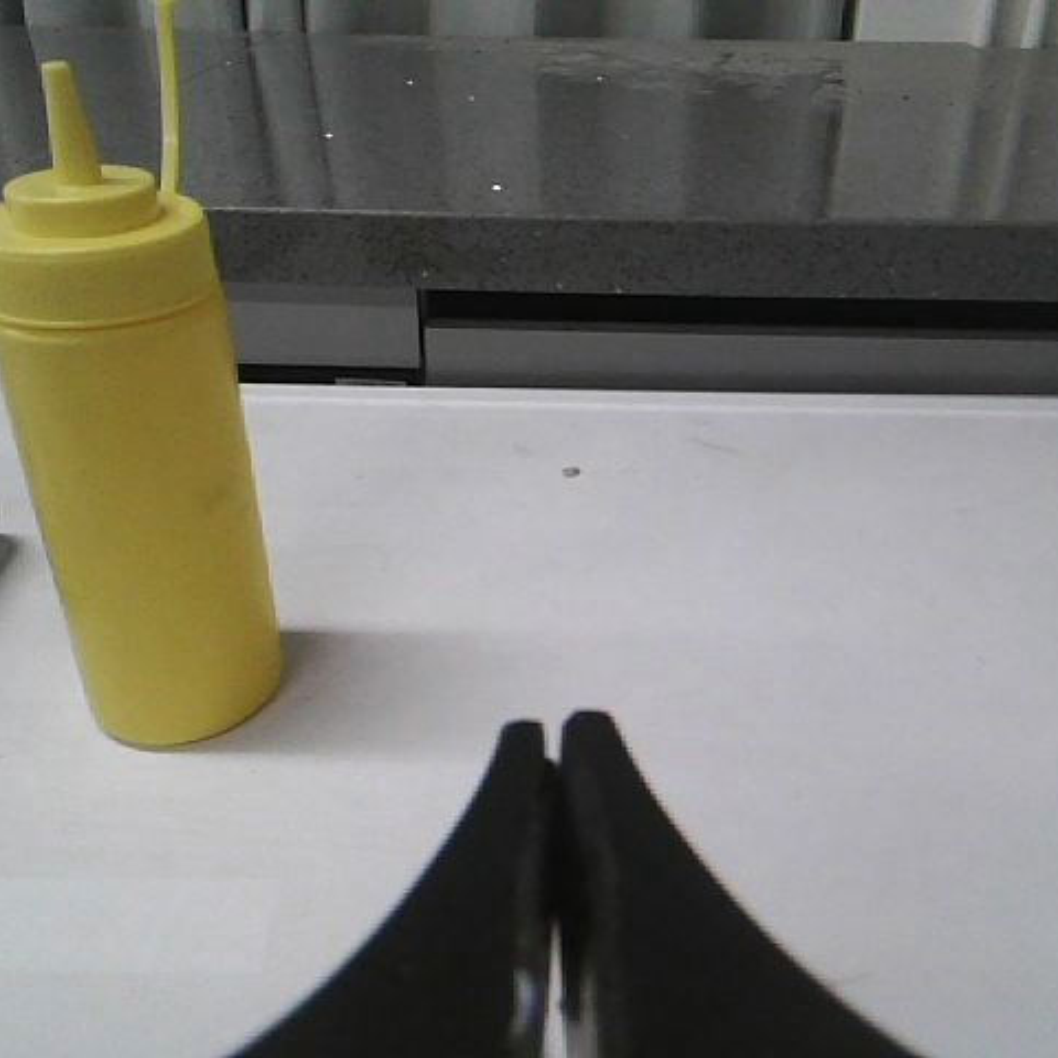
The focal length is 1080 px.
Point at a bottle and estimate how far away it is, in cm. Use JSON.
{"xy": [104, 314], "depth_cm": 27.6}
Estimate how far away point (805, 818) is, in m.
0.32
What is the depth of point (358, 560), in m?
0.44
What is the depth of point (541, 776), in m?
0.10
